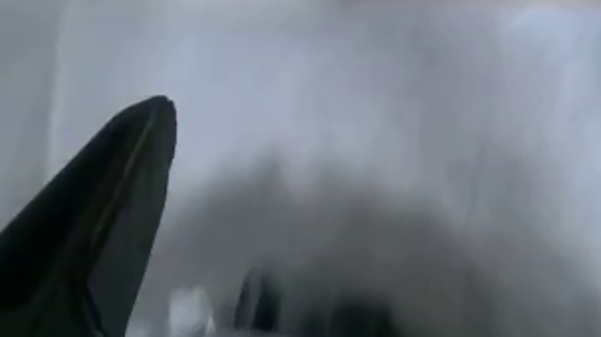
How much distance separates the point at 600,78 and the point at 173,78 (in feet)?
1.702

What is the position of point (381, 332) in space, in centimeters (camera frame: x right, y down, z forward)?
(9.6, 19.0, 76.5)

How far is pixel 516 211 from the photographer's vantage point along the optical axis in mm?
701

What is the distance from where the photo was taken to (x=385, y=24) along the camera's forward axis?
0.752 meters

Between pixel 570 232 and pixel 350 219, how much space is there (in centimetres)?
24.9

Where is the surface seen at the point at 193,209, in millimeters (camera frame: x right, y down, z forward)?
(-133, 50, 853)

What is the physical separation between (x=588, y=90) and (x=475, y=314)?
0.277m

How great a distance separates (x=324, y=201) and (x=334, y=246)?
5.5 centimetres

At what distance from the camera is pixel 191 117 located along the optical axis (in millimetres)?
850

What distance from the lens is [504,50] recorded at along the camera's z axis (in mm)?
700

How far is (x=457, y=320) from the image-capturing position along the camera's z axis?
2.396 ft

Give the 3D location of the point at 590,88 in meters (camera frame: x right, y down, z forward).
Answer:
(0.311, -0.086, 0.667)

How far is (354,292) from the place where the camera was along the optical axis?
776mm

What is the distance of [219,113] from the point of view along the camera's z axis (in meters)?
0.834

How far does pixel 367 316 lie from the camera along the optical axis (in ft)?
2.508

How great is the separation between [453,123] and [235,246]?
31.1cm

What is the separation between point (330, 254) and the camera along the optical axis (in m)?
0.785

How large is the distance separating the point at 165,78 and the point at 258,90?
0.433 ft
